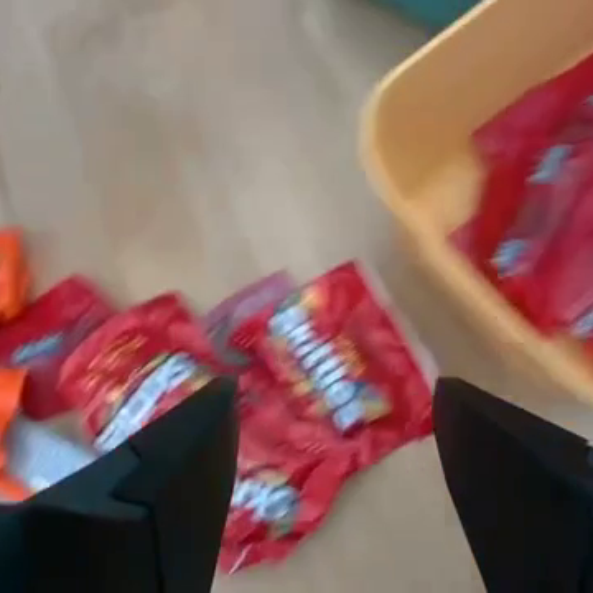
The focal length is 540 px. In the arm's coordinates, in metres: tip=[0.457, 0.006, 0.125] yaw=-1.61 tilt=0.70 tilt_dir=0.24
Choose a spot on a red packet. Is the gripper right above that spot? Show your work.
Red packet: pixel (142, 363)
Going straight down, the gripper lands at: (378, 430)
Offset right in the picture ~ -0.099 m
Offset up in the picture ~ 0.028 m
Picture right, in the arm's axes = (cos(yaw), sin(yaw)) = (cos(-1.61), sin(-1.61)) = (-0.039, -0.999)
Picture up, in the arm's axes = (-sin(yaw), cos(yaw)) = (0.999, -0.039)
Move = offset right * picture right + offset up * picture up = -0.099 * (-0.039, -0.999) + 0.028 * (0.999, -0.039) = (0.032, 0.098) m
New position = tip + move = (0.457, 0.006) + (0.032, 0.098) = (0.489, 0.104) m
Length of the move = sqrt(0.032**2 + 0.098**2) = 0.103 m
Lined up (within 0.02 m)? 0.103 >= 0.02, so no
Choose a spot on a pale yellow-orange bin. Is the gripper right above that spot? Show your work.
Pale yellow-orange bin: pixel (519, 40)
Going straight down, the gripper lands at: (378, 430)
Offset right in the picture ~ 0.066 m
Offset up in the picture ~ 0.150 m
Picture right, in the arm's axes = (cos(yaw), sin(yaw)) = (cos(-1.61), sin(-1.61)) = (-0.039, -0.999)
Picture up, in the arm's axes = (-sin(yaw), cos(yaw)) = (0.999, -0.039)
Move = offset right * picture right + offset up * picture up = 0.066 * (-0.039, -0.999) + 0.150 * (0.999, -0.039) = (0.147, -0.072) m
New position = tip + move = (0.457, 0.006) + (0.147, -0.072) = (0.604, -0.066) m
Length of the move = sqrt(0.147**2 + (-0.072)**2) = 0.164 m
Lined up (within 0.02 m)? 0.164 >= 0.02, so no
